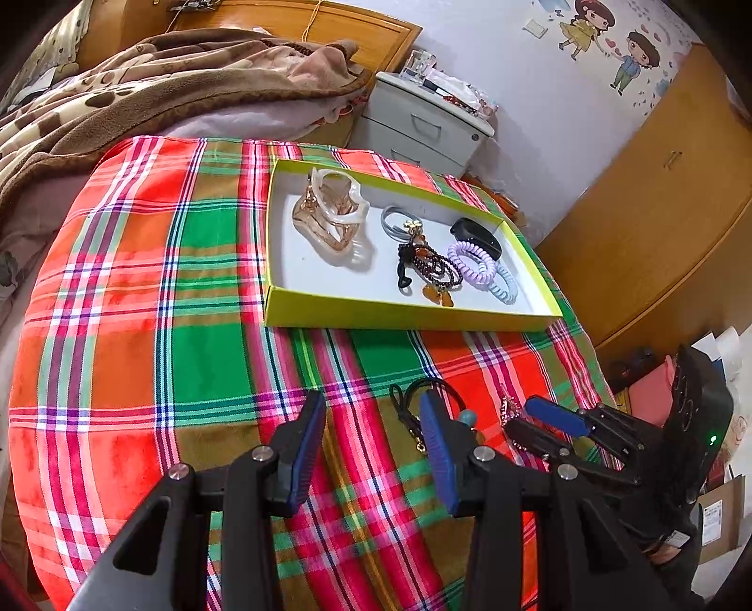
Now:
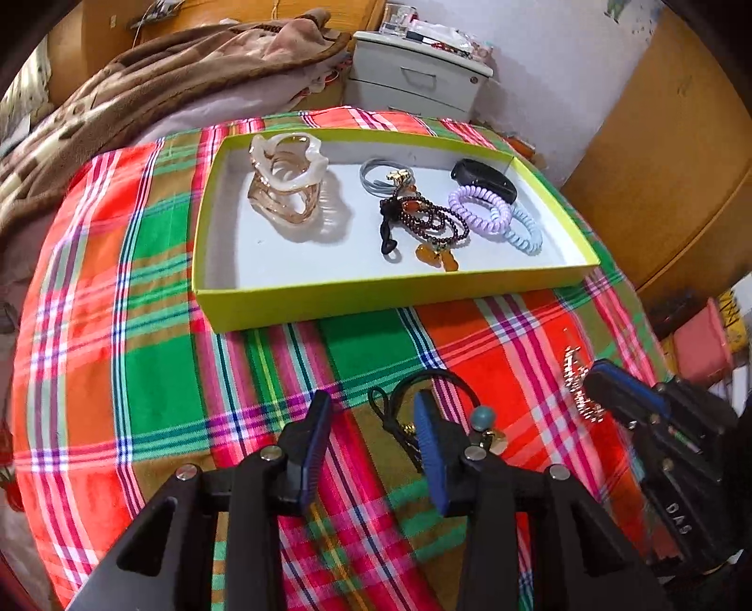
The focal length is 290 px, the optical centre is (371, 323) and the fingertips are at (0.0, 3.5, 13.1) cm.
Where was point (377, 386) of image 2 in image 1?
[395, 384]
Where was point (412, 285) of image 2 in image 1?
[421, 313]
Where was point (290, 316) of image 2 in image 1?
[333, 322]
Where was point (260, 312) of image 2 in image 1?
[313, 315]
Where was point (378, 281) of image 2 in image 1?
[398, 306]
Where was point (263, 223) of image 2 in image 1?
[305, 243]
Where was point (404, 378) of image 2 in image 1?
[414, 381]
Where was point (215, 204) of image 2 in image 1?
[270, 216]
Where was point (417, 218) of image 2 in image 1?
[425, 263]
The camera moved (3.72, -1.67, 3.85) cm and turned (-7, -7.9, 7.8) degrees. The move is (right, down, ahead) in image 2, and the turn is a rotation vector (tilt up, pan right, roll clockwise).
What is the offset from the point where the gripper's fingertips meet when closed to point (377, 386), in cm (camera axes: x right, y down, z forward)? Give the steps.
Same point in image 1: (395, 384)
Lens distortion: small
With the camera's turn undone = (395, 384) rotated by (7, 7.9, -7.8) degrees = (441, 342)
Parallax in x = 441 − 377 = 64 px
Pixels from centre = 441 − 371 = 70 px
Depth = (focal length × move right − pixels from centre × move ahead) / parallax = (290 × 3.72 − 70 × 3.85) / 64 = (1078.8 − 269.5) / 64 = 809.3 / 64 = 12.6 cm
Right of the camera = (x − centre x) × depth / focal length = (377 − 371) × 12.6 / 290 = 0.3 cm
Down from the camera = (y − centre y) × depth / focal length = (386 − 323) × 12.6 / 290 = 2.7 cm
From the fingertips = (right, down, depth) − fingertips = (0.3, 2.7, 12.6) − (0.0, 3.5, 13.1) = (0.3, -0.8, -0.5) cm
Between the fingers? yes
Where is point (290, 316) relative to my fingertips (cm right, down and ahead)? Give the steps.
Same point in image 1: (333, 322)
Lens distortion: small
With the camera's turn undone = (333, 322) rotated by (7, 7.9, -7.8) degrees = (371, 289)
Parallax in x = 371 − 290 = 81 px
Pixels from centre = 371 − 371 = 0 px
Depth = (focal length × move right − pixels from centre × move ahead) / parallax = (290 × 3.72 − 0 × 3.85) / 81 = (1078.8 − 0) / 81 = 1078.8 / 81 = 13.3 cm
Right of the camera = (x − centre x) × depth / focal length = (290 − 371) × 13.3 / 290 = -3.7 cm
Down from the camera = (y − centre y) × depth / focal length = (316 − 323) × 13.3 / 290 = -0.3 cm
From the fingertips = (right, down, depth) − fingertips = (-3.7, -0.3, 13.3) − (0.0, 3.5, 13.1) = (-3.7, -3.8, 0.2) cm
Between the fingers? no
